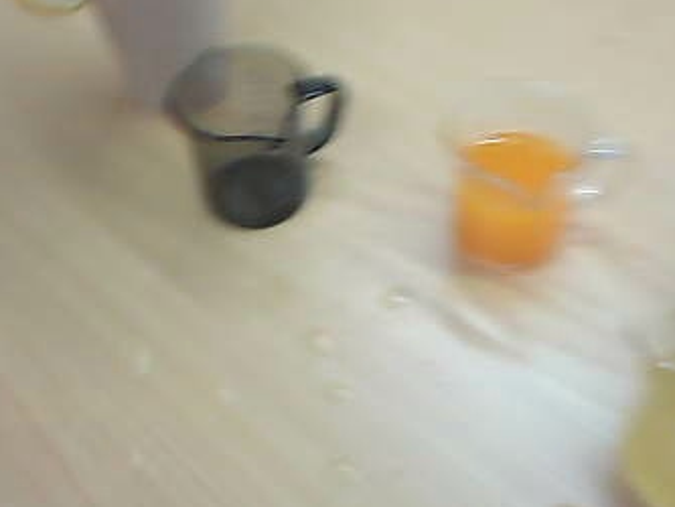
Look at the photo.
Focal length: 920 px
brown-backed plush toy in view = No.
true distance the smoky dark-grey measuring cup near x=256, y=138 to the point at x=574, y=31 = 20.4 centimetres.
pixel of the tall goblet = Not found.
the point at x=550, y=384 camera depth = 35.9 centimetres.
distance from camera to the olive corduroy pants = No olive corduroy pants in this image.
